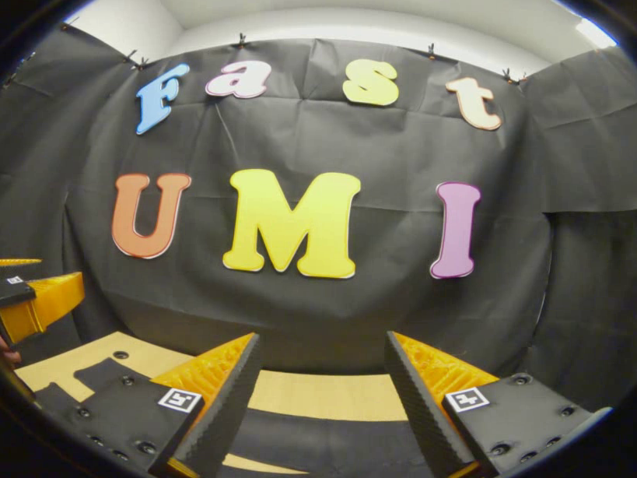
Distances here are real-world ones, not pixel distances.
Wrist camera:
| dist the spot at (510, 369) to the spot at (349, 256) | 33.5 inches |
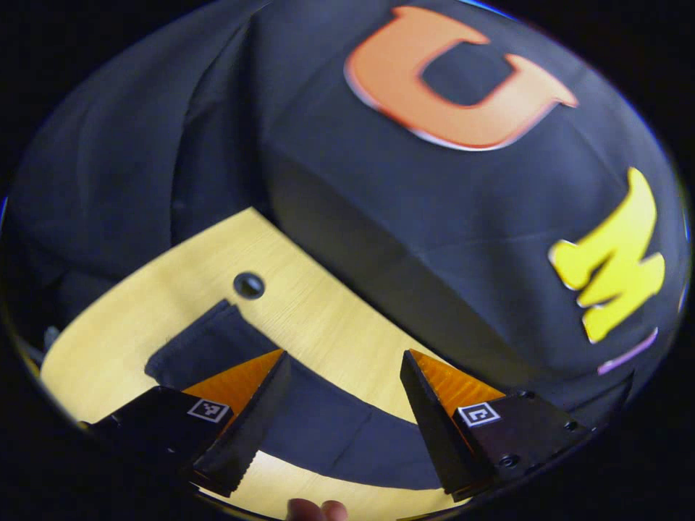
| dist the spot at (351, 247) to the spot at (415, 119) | 10.5 inches |
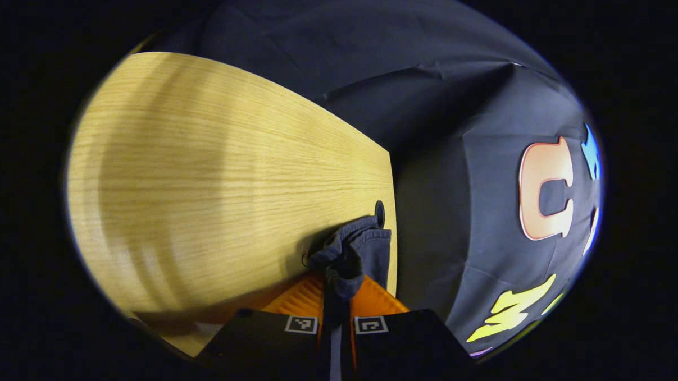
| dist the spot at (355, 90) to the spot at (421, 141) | 9.2 inches |
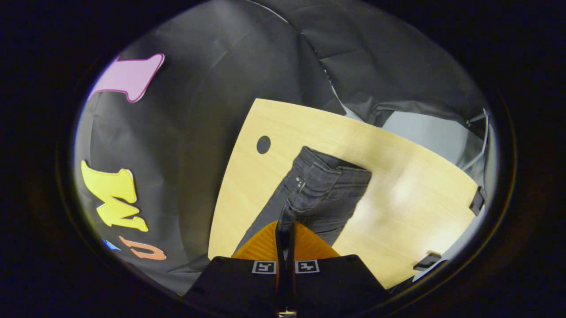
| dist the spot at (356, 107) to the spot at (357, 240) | 37.0 inches |
